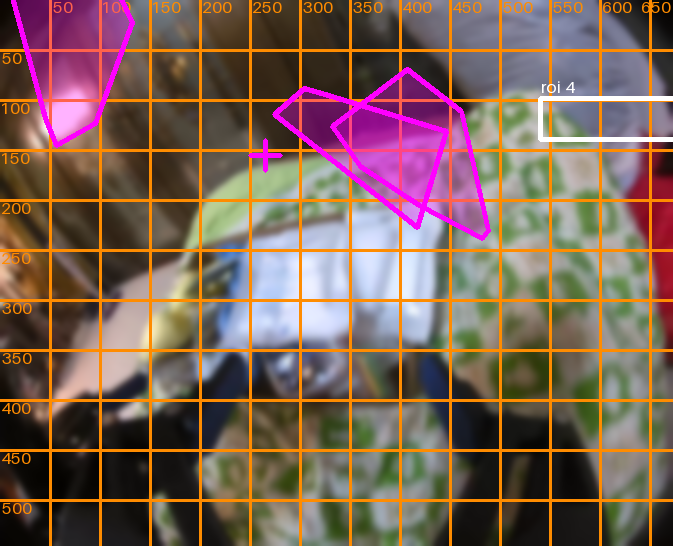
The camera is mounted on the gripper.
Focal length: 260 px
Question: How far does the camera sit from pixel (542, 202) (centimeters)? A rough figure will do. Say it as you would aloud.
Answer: seventeen centimetres

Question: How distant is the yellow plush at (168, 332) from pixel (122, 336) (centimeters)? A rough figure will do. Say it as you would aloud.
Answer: one hundred sixty-two centimetres

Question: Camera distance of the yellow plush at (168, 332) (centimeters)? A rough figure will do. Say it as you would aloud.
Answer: twenty-four centimetres

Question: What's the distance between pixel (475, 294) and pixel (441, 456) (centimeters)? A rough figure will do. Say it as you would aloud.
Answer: thirteen centimetres

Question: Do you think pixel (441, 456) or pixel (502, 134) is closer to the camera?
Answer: pixel (441, 456)

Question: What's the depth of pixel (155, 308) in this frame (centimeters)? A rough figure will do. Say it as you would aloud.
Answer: one hundred twenty-six centimetres

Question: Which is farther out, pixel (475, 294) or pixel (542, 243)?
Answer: pixel (475, 294)

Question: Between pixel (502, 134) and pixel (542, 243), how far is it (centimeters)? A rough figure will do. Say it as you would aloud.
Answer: twelve centimetres

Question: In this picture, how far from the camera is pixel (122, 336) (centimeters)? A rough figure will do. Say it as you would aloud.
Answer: one hundred twenty-seven centimetres

